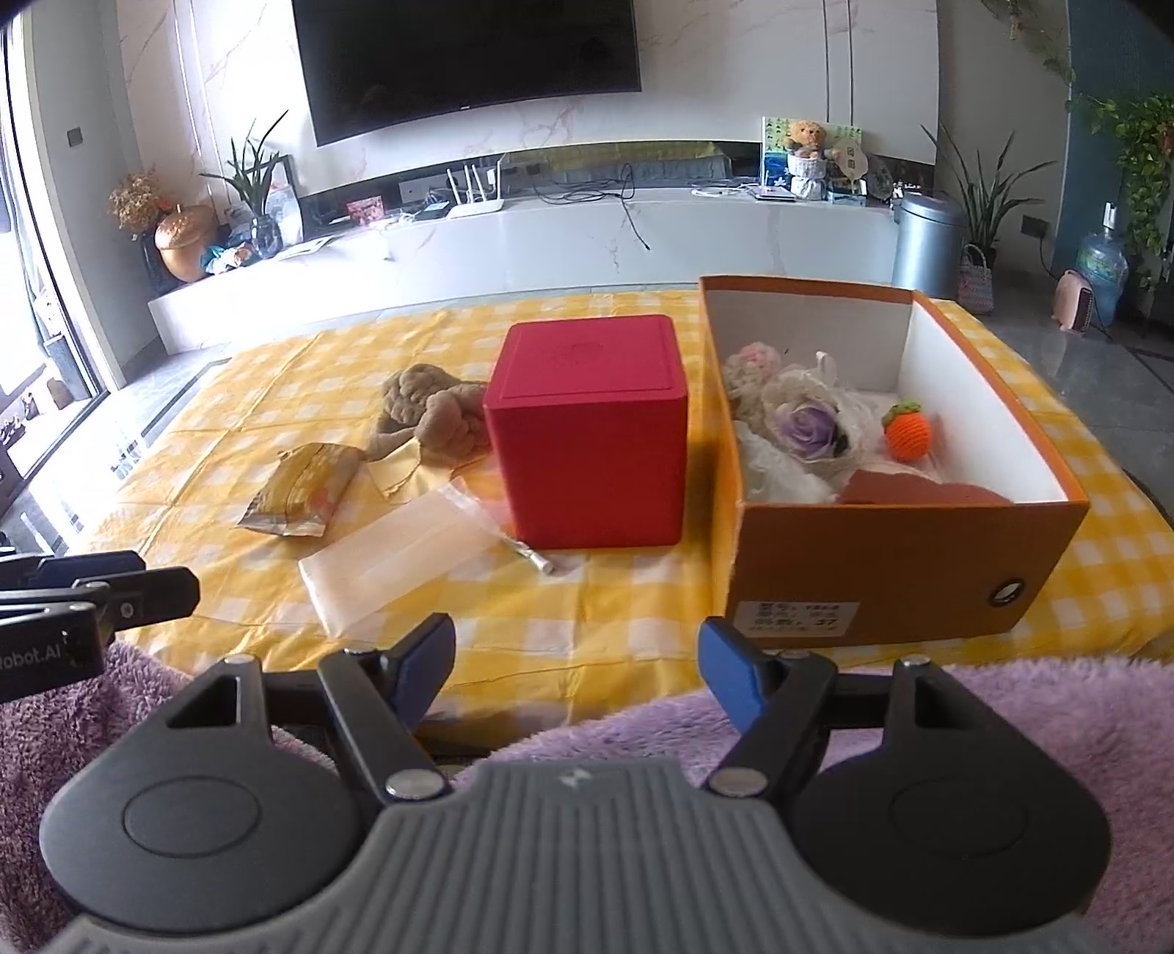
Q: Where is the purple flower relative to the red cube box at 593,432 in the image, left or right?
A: right
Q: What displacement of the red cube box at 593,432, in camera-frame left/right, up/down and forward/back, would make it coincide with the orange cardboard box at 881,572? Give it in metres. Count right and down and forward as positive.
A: [0.147, 0.075, -0.066]
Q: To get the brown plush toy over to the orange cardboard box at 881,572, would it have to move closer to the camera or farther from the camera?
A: closer
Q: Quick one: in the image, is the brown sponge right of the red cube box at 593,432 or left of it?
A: right
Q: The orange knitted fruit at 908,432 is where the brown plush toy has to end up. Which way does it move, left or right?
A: right
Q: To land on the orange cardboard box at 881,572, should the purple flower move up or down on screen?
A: down
